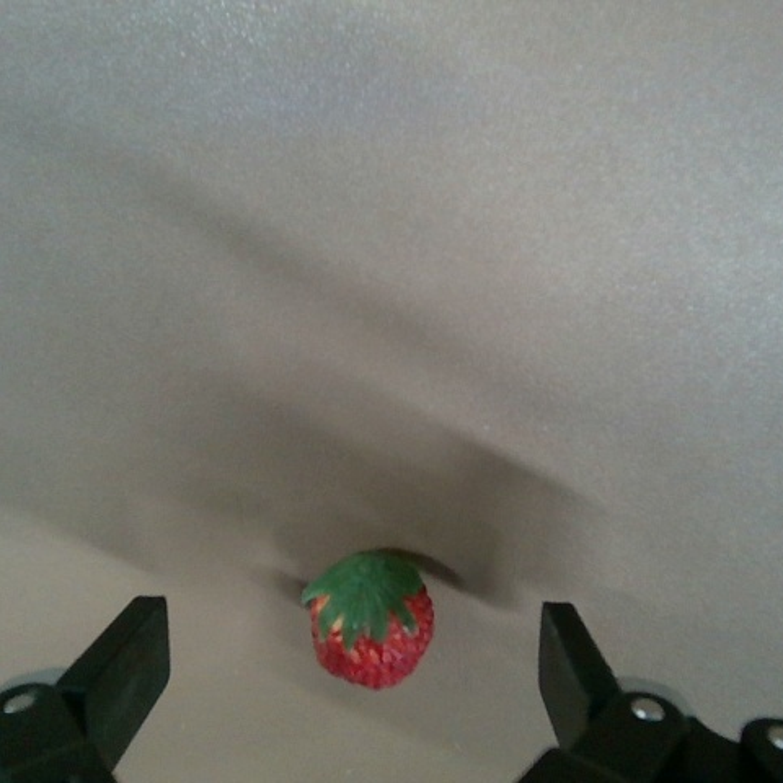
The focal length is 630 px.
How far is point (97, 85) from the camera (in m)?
0.137
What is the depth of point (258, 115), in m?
0.135
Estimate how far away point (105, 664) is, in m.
0.119
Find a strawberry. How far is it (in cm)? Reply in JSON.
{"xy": [369, 604], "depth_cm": 15.2}
